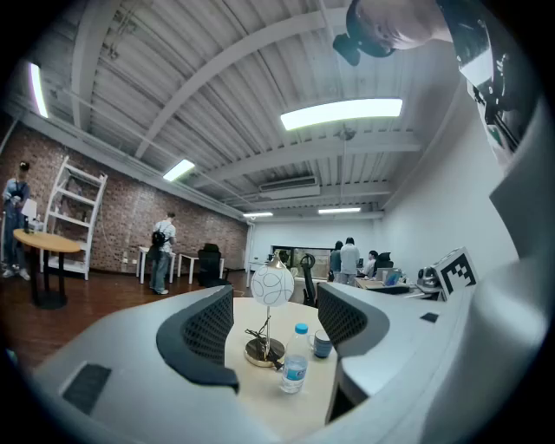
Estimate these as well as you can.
Can you tell how far the lamp at 270,287 is from the camera? Measure in m. Reply in plain English.
0.34 m from the camera.

Is the camera more than 8.9 m away from pixel 352,205? True or false?
false

